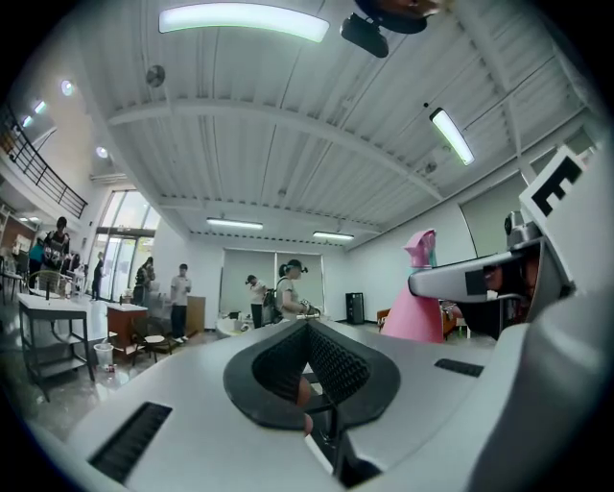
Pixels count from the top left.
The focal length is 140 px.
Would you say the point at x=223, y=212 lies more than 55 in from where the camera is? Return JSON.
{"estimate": true}
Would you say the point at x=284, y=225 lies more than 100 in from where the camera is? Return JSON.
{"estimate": true}
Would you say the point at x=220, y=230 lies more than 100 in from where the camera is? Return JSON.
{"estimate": true}
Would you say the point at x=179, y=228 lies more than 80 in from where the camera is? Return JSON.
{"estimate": true}
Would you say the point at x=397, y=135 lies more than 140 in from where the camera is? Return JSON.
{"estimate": false}
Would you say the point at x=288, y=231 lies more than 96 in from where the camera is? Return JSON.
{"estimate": true}
